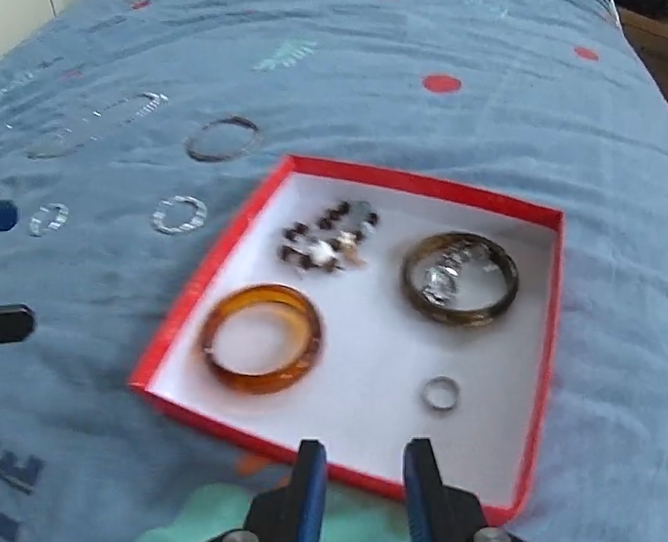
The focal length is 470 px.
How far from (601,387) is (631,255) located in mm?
126

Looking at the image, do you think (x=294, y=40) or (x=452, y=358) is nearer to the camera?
(x=452, y=358)

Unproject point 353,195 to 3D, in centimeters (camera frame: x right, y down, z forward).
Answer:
(1.4, -5.7, 34.9)

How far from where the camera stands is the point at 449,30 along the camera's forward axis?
1.973 feet

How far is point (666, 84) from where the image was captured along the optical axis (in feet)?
3.824

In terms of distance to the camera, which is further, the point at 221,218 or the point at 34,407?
the point at 221,218

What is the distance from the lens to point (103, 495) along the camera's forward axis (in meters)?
0.221

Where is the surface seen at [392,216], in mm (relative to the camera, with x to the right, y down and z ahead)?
(43, -40, 341)

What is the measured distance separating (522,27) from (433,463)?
0.741 meters

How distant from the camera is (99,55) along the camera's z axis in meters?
0.648

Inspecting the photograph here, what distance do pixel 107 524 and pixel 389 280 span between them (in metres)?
0.230

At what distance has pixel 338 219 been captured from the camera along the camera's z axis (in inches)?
13.49

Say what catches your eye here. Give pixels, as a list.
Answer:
- small silver ring (441, 393)
- amber bangle (264, 348)
- dark bangle (460, 279)
- beaded bracelet (329, 245)

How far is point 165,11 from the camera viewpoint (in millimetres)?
756

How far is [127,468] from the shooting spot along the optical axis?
23.2 cm

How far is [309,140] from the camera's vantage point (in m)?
0.414

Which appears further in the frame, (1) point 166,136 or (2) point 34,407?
(1) point 166,136

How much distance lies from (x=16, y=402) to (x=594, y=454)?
368 millimetres
